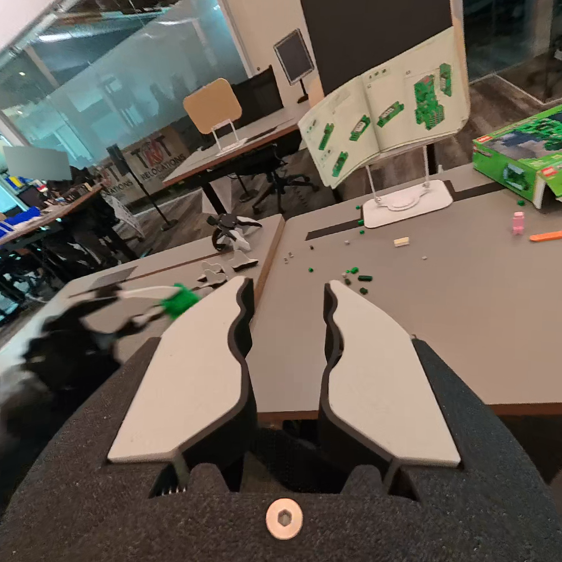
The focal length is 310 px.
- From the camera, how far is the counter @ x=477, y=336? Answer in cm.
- 48.7 cm
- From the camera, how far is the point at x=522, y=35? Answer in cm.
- 328.3 cm
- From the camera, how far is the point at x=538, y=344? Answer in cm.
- 43.8 cm
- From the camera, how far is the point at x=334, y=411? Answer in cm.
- 6.9 cm
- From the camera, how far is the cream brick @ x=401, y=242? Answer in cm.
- 74.4 cm
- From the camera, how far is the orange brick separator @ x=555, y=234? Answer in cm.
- 57.3 cm
